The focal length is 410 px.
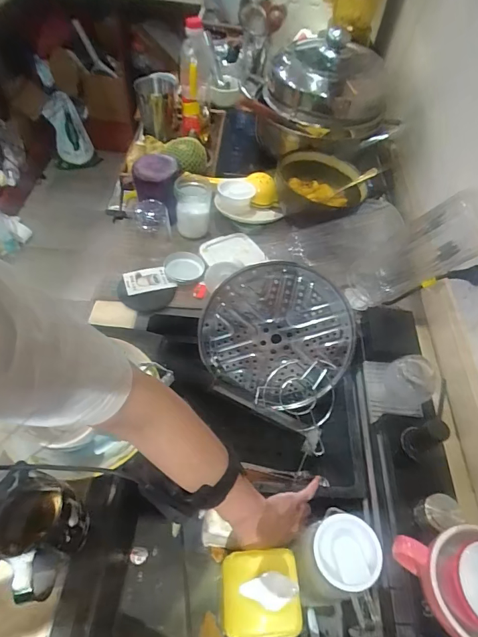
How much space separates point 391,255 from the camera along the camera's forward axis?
0.622 meters

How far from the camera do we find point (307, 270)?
0.626 metres

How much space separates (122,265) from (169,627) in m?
0.540

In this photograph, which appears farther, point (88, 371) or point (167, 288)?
point (167, 288)

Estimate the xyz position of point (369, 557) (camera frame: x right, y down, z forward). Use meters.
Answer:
(0.141, 0.258, 0.439)

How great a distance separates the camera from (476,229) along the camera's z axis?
1.800 feet

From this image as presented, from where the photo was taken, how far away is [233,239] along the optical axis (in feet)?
2.415

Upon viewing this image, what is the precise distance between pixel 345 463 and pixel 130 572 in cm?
36.1

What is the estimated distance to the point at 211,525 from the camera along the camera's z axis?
543mm

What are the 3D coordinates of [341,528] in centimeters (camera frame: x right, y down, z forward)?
(11.4, 23.4, 45.4)

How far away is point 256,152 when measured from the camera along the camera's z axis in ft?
2.790

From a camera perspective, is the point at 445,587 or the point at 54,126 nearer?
the point at 445,587

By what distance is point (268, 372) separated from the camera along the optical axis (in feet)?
2.202

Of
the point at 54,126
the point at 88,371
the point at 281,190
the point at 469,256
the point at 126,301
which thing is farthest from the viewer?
the point at 54,126

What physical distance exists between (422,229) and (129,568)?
25.70 inches

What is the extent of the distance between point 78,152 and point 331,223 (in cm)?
160.8

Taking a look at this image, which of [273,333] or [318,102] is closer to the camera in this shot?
[273,333]

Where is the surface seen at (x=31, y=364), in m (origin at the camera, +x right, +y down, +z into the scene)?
(-0.125, 0.027, 0.245)

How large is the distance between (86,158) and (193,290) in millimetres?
1598

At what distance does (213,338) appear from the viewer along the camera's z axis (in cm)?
65.8

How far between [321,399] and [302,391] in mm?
33

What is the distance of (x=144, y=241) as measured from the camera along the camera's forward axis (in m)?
0.710

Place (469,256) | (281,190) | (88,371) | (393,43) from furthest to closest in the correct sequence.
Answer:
(393,43), (281,190), (469,256), (88,371)
